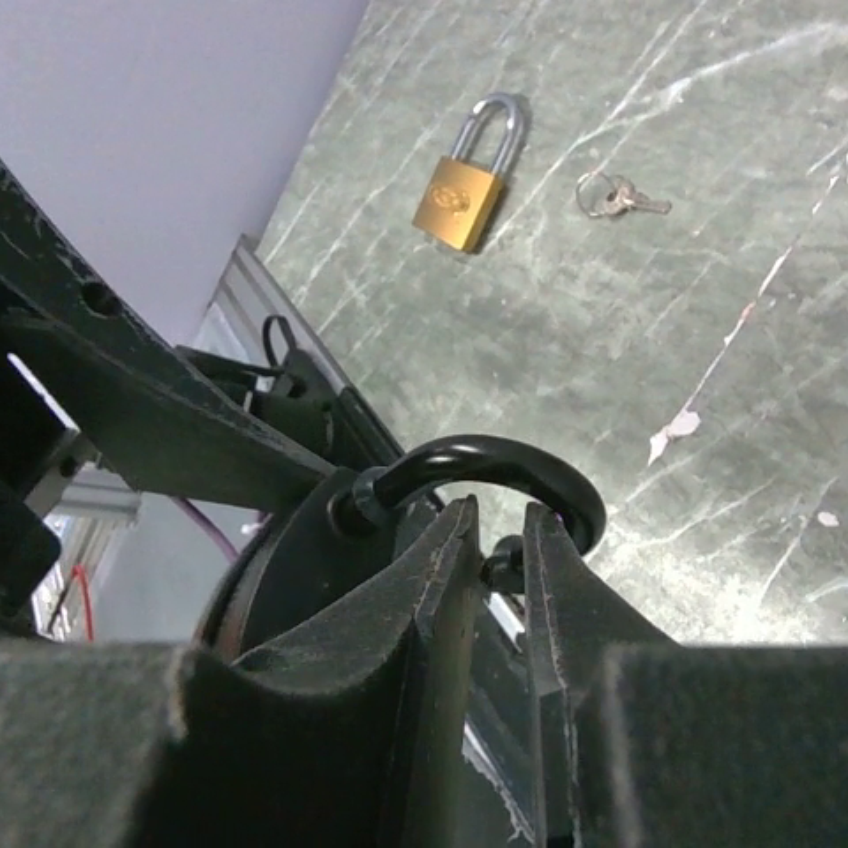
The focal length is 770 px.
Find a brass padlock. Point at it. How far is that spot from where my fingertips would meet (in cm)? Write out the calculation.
Where the fingertips would meet: pixel (500, 517), depth ≈ 14.9 cm
Brass padlock: pixel (467, 186), depth ≈ 48.2 cm
Ahead = object depth − fingertip depth = 48.2 − 14.9 = 33.3 cm
Right of the fingertips ≈ -3.4 cm
Down from the fingertips ≈ -16.6 cm
Distance = √(ahead² + right² + down²) = √(33.3² + (-3.4)² + (-16.6)²) = 37.4 cm
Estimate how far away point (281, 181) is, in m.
0.729
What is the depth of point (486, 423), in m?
0.447
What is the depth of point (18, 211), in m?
0.163
